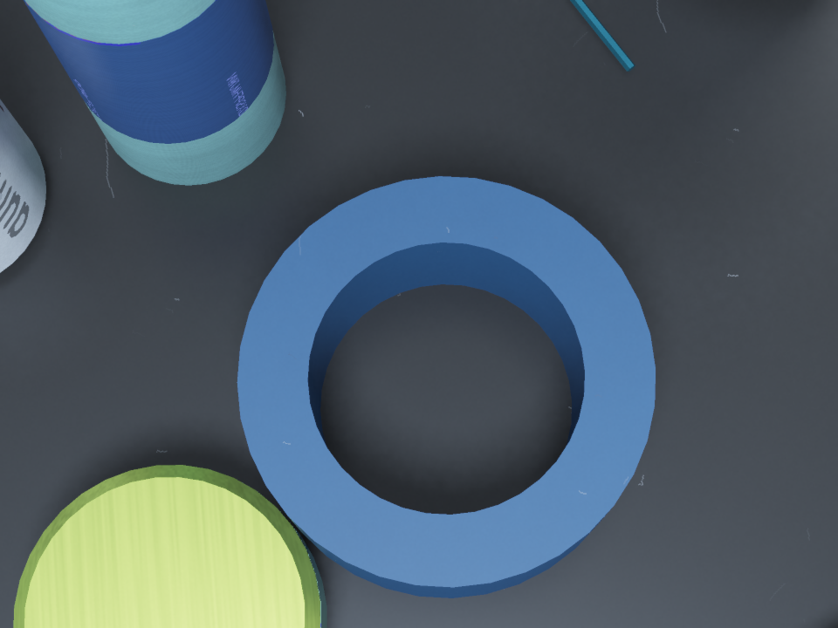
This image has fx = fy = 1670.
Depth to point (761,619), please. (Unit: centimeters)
Roughly 48.9 cm.

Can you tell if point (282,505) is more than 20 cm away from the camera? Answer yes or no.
Yes.

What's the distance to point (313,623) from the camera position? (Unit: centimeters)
Roughly 45.8 cm.

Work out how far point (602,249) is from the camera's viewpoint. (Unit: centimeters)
Roughly 46.5 cm.

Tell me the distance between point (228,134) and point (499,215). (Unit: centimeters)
Roughly 8.5 cm.

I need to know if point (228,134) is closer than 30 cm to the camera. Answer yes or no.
No.

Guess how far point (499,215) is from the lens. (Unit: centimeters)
Roughly 46.8 cm.

